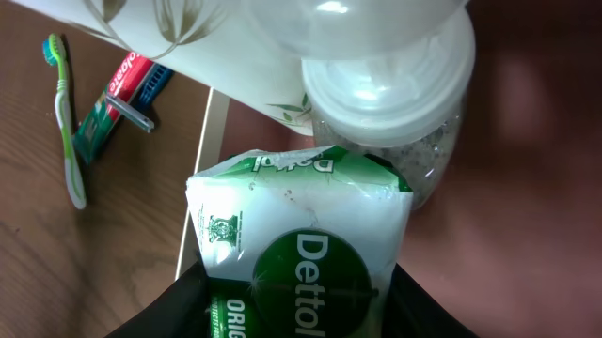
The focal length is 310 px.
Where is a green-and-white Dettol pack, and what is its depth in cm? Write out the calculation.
Position in the image: (299, 212)
Endpoints: (198, 242), (400, 242)
Size in pixels = 400 - 198 = 202 px
Physical size ~ 4.8 cm
Distance = focal length * physical size / size in pixels = 310 * 4.8 / 202 = 7.4 cm
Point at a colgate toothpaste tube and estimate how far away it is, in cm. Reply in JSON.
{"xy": [134, 69], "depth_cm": 25.0}
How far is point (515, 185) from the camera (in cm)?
16.6
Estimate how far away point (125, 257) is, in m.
0.26
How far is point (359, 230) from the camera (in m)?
0.07
